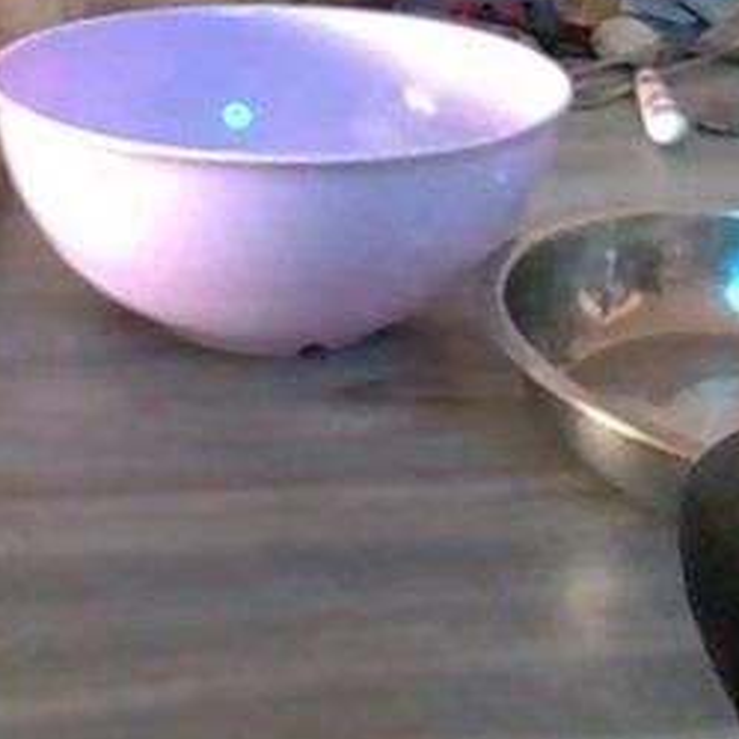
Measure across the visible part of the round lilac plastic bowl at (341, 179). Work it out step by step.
Actual size ≈ 11.9 cm
Endpoints: (13, 179), (535, 179)
Size in pixels = 535 - 13 = 522 px
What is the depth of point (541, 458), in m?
0.263
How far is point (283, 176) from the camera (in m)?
0.239
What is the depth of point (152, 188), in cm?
24.9
